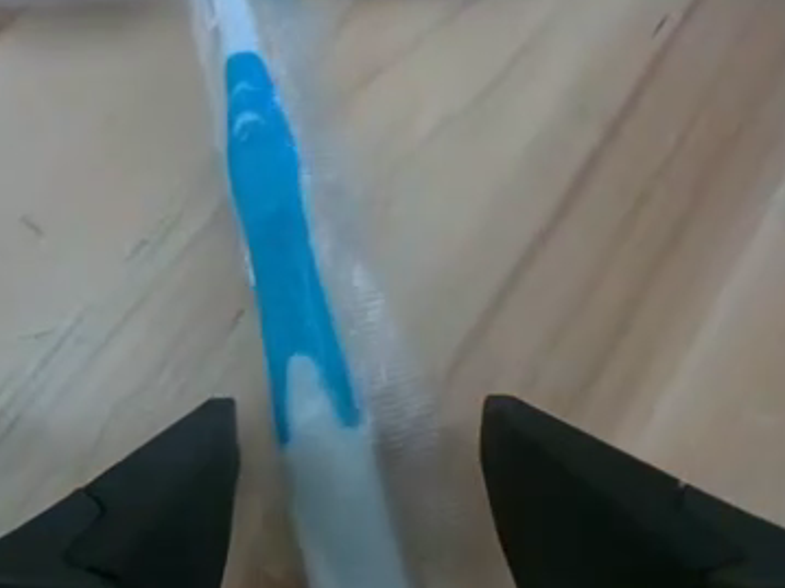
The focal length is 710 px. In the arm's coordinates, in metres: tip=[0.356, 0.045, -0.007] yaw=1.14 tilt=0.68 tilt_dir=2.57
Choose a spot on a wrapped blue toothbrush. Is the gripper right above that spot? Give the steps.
Wrapped blue toothbrush: at (280, 250)
Where the gripper would land: (367, 425)
Gap right in the image ≈ -0.014 m
Gap up in the image ≈ 0.026 m
Image right, in the arm's axes = (cos(yaw), sin(yaw)) = (cos(1.14), sin(1.14)) = (0.418, 0.909)
Image up, in the arm's axes = (-sin(yaw), cos(yaw)) = (-0.909, 0.418)
Move = gap right × image right + gap up × image up = -0.014 × (0.418, 0.909) + 0.026 × (-0.909, 0.418) = (-0.029, -0.002) m
Target = tip + move = (0.356, 0.045) + (-0.029, -0.002) = (0.327, 0.043) m
Length of the move = √((-0.029)² + (-0.002)²) = 0.029 m
Lined up (within 0.02 m)? 0.029 ≥ 0.02, so no
